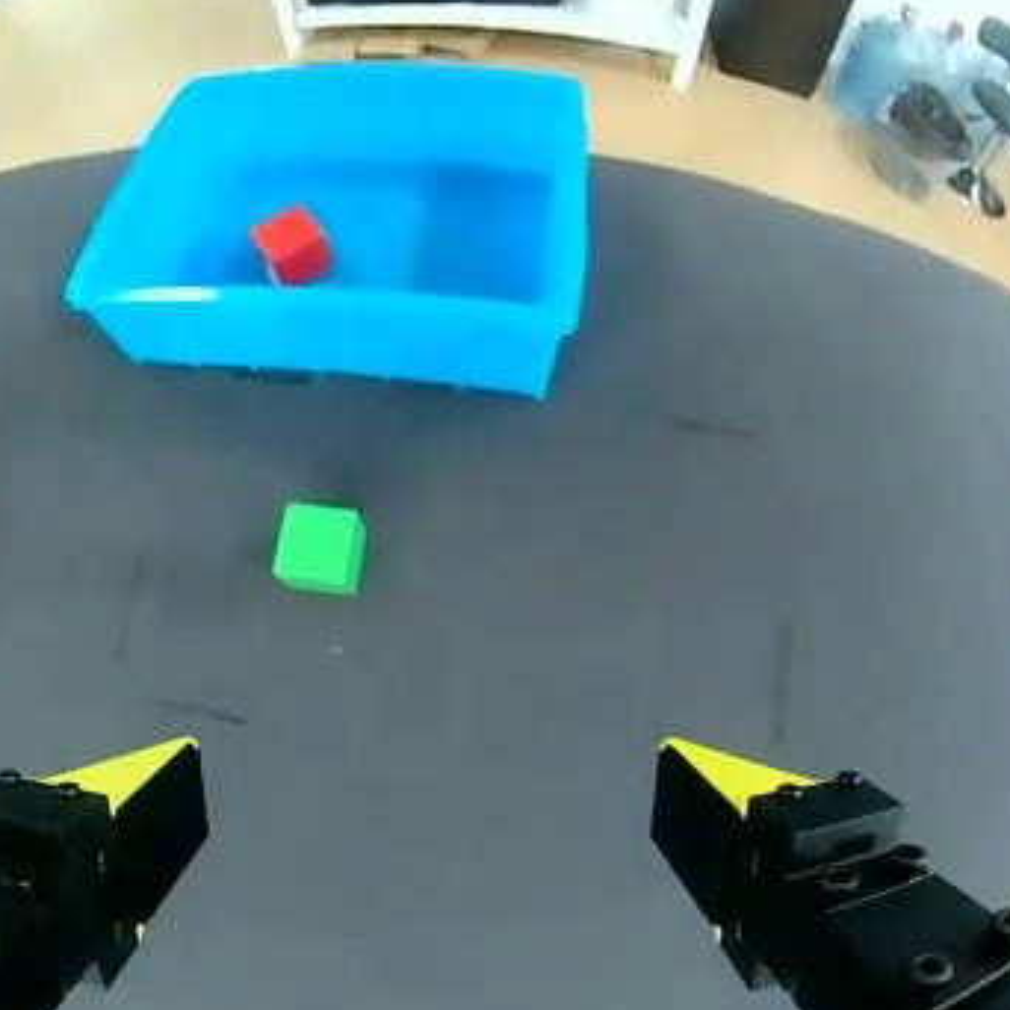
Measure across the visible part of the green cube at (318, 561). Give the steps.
Real span: about 3.6 cm
Edge pixels: (313, 593), (328, 503)
Span in pixels = sqrt((328 - 313)^2 + (593 - 503)^2) = 91 px
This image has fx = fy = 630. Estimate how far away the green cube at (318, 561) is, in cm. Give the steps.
Depth = focal length * real span / span in pixels = 630 * 3.6 / 91 = 24.9 cm
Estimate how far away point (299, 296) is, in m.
0.223
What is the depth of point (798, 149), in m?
1.246
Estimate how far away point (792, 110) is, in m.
1.292
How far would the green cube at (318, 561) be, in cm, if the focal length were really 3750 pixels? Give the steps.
Depth = focal length * real span / span in pixels = 3750 * 3.6 / 91 = 148.4 cm
